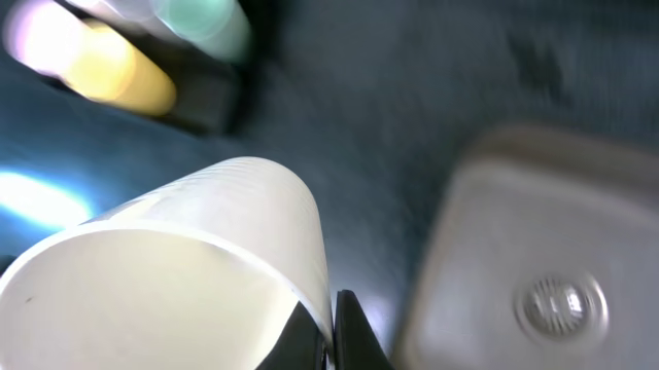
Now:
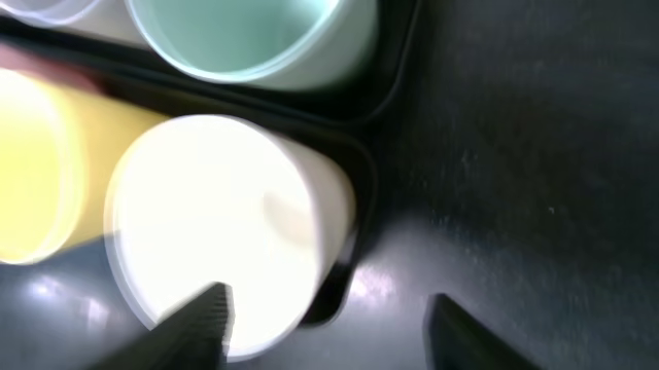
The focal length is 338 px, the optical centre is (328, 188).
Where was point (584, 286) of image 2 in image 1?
[317, 141]
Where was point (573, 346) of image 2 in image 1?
[313, 166]
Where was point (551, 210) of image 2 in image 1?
[307, 111]
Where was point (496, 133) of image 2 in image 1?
[289, 81]
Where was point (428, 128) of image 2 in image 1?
[266, 79]
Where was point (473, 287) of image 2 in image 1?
[278, 144]
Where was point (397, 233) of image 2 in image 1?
[251, 123]
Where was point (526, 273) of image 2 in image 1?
[298, 137]
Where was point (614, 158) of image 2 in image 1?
[327, 91]
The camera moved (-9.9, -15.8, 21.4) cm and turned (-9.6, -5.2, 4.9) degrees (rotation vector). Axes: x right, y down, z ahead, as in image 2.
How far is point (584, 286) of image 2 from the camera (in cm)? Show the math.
Match in image 1: (317, 141)
Lens distortion: small
Without the rotation = (317, 141) rotated by (9.6, 5.2, -4.9) degrees = (341, 81)
Shift in x = 341 - 584 = -243 px
Pixels from centre = 341 - 328 = 13 px
Depth = (focal length * move right - pixels from centre * move ahead) / shift = (338 * (-9.9) - 13 * 21.4) / (-243) = (-3346.2 - 278.2) / (-243) = -3624.4 / (-243) = 14.9 cm
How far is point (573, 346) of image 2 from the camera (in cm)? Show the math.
Match in image 1: (313, 166)
Lens distortion: small
Without the rotation = (313, 166) rotated by (9.6, 5.2, -4.9) degrees = (339, 108)
Shift in y = 108 - 346 = -238 px
Pixels from centre = 108 - 188 = -80 px
Depth = (focal length * move down - pixels from centre * move ahead) / shift = (338 * (-15.8) - (-80) * 21.4) / (-238) = (-5340.4 - (-1712)) / (-238) = -3628.4 / (-238) = 15.2 cm
